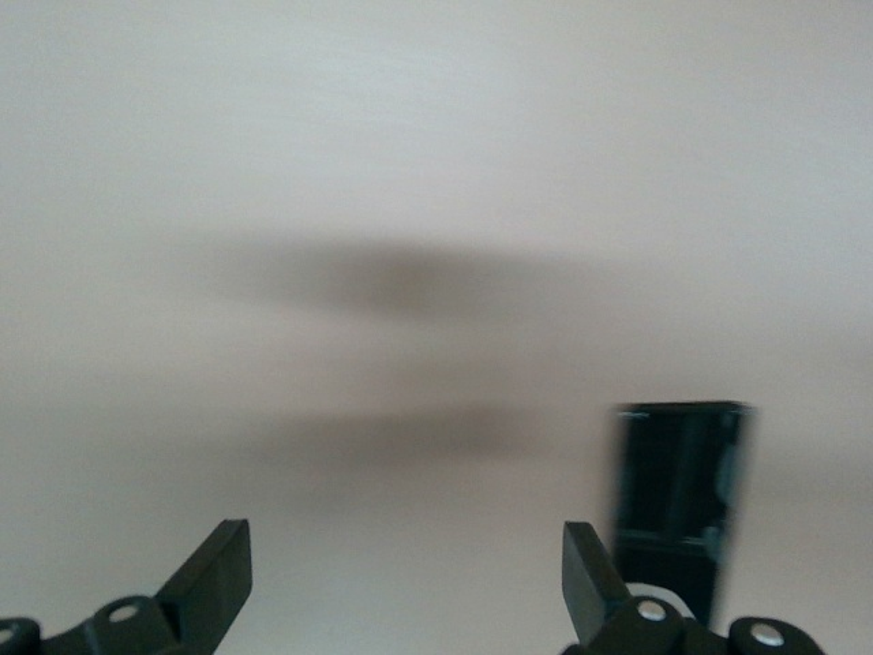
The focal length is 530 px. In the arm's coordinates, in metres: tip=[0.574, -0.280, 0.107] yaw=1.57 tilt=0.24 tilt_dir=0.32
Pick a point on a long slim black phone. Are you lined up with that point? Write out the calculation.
Long slim black phone: at (675, 506)
Where the gripper would land: (403, 389)
Offset right in the image ≈ 0.132 m
Offset up in the image ≈ -0.055 m
Image right, in the arm's axes = (cos(yaw), sin(yaw)) = (cos(1.57), sin(1.57)) = (0.001, 1.000)
Image up, in the arm's axes = (-sin(yaw), cos(yaw)) = (-1.000, 0.001)
Move = offset right · image right + offset up · image up = 0.132 · (0.001, 1.000) + (-0.055) · (-1.000, 0.001) = (0.055, 0.132) m
New position = tip + move = (0.574, -0.280) + (0.055, 0.132) = (0.629, -0.148) m
Length of the move = √(0.055² + 0.132²) = 0.143 m
Lined up (within 0.02 m)? 0.143 ≥ 0.02, so no
